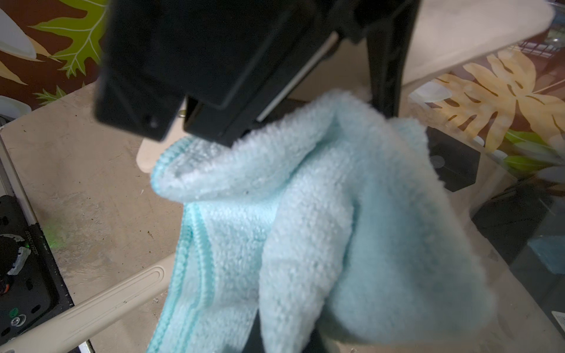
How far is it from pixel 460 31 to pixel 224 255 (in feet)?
0.402

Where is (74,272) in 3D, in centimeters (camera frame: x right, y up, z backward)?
(-31.1, -13.5, -29.7)

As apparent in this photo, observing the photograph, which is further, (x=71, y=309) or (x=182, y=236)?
(x=71, y=309)

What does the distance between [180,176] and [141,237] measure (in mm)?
335

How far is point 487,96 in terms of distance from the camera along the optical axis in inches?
15.76

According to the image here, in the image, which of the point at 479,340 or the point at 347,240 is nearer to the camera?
the point at 347,240

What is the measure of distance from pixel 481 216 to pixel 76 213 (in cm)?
68.7

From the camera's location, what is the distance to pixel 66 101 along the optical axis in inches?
16.19

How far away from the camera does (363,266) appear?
0.227 ft

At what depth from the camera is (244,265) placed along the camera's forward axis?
77 millimetres

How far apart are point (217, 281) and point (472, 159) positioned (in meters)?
0.470

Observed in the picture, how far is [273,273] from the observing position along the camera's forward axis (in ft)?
0.213

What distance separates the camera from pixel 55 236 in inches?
12.34

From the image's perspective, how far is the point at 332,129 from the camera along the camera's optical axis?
0.065 metres

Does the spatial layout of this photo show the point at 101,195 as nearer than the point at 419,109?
Yes

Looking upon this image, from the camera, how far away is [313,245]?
6.4 centimetres

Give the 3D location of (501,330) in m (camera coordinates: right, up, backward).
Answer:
(0.332, -0.218, -0.297)

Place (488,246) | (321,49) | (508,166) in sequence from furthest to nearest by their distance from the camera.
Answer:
(508,166)
(488,246)
(321,49)

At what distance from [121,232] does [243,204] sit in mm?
357

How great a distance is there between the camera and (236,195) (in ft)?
0.226

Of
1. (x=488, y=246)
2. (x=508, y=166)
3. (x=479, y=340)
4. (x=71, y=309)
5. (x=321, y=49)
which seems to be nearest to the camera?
(x=321, y=49)

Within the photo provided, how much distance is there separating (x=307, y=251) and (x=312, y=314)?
0.060 feet

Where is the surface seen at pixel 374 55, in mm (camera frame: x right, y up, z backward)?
(29, 35, -62)
